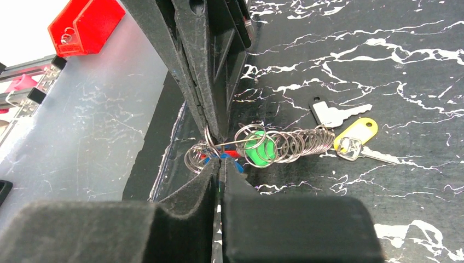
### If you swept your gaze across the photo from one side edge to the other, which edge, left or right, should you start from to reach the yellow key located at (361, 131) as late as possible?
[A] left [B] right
[A] left

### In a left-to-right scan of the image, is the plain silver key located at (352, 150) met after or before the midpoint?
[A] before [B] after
[B] after

